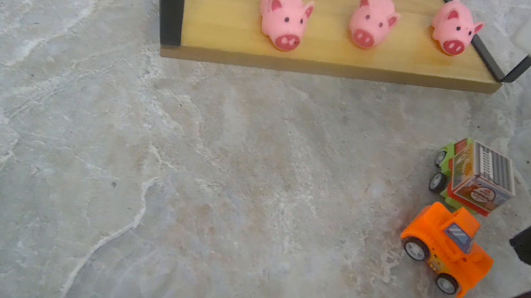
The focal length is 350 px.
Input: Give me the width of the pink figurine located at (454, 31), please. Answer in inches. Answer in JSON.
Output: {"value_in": 1.4}
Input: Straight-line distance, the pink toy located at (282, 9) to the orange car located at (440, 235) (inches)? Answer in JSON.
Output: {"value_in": 6.3}
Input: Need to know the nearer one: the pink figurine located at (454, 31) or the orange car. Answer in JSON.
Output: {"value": "orange car"}
